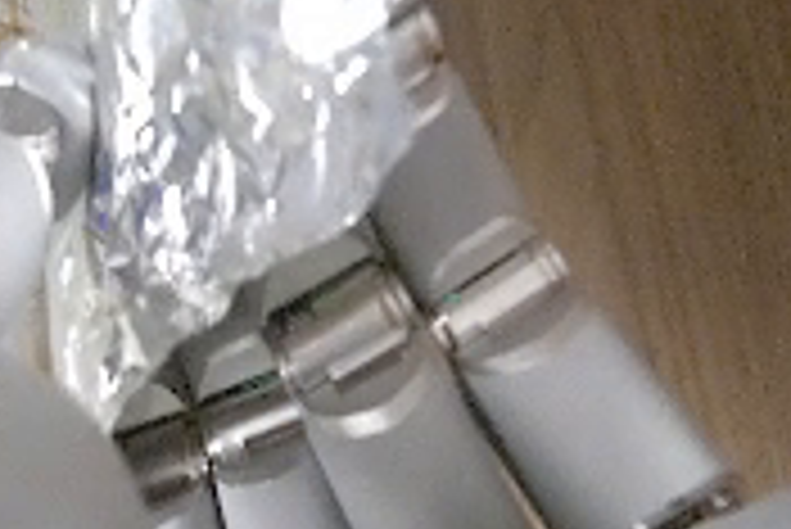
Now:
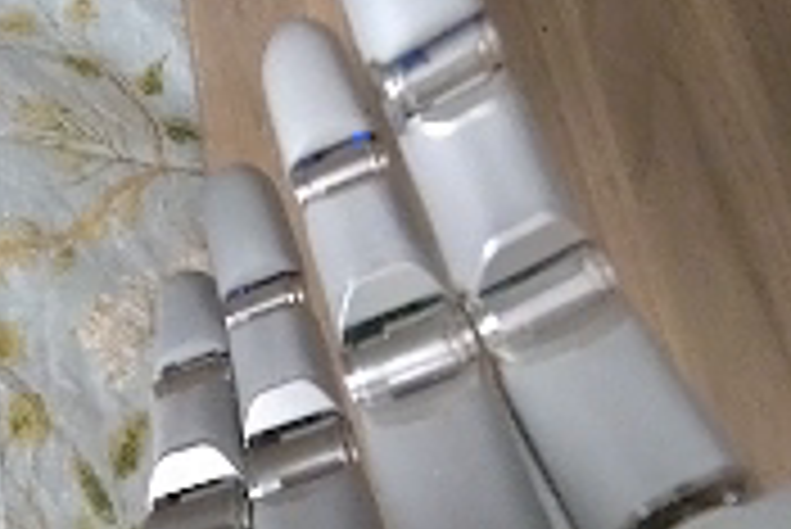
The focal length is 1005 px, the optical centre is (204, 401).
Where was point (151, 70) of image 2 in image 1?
out of view
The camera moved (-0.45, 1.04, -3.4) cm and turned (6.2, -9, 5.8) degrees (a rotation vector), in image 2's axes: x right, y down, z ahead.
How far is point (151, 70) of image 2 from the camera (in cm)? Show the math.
Same point in image 1: out of view, so can't triangulate
Depth by eye ≈ 77.4 cm
